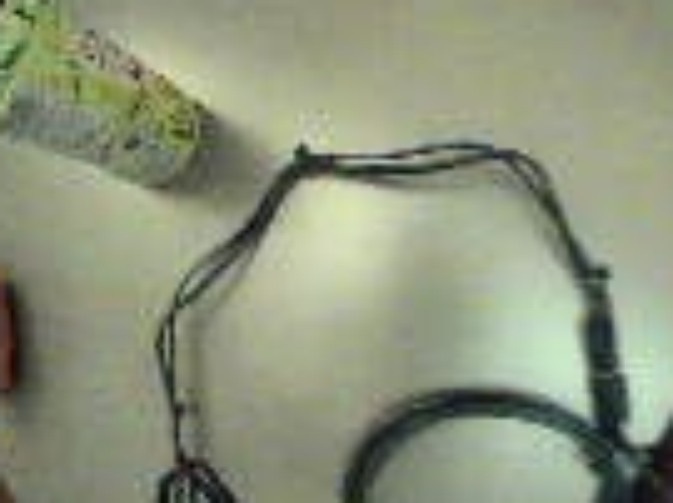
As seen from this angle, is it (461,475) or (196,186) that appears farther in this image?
(196,186)

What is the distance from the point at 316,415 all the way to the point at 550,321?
14.6 centimetres

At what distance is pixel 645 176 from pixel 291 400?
24.6 cm

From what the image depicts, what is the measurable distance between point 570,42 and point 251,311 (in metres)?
0.25

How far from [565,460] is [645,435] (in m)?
0.05

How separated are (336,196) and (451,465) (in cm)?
16.7

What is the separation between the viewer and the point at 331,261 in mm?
219

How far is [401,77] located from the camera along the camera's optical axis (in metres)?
0.22

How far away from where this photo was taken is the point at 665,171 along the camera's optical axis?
0.16m

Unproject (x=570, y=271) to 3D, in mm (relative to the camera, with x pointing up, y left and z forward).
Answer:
(-7, -123, 175)

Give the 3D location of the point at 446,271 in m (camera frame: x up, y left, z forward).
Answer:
(-0.010, -0.057, 0.198)

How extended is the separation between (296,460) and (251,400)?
45 millimetres

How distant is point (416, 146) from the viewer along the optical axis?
0.21 m

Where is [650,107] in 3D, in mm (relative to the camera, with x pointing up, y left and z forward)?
(99, -173, 168)

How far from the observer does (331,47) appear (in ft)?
0.77

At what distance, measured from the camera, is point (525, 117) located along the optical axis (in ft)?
0.63

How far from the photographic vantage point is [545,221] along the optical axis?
7.19 inches

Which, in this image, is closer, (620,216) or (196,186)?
(620,216)

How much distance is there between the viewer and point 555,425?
0.16 m

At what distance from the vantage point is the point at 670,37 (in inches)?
6.54
